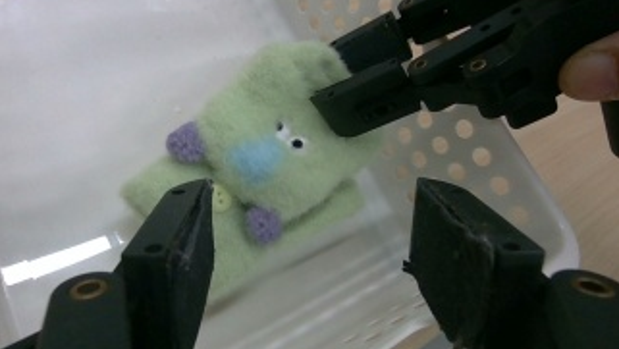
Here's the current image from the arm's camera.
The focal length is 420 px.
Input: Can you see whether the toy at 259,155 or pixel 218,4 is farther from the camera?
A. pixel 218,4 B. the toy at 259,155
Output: A
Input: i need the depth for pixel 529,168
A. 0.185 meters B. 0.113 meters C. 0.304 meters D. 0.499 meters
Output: A
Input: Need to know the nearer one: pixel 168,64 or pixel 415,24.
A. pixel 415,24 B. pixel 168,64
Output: A
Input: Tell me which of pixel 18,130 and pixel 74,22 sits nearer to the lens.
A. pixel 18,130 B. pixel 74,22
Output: A
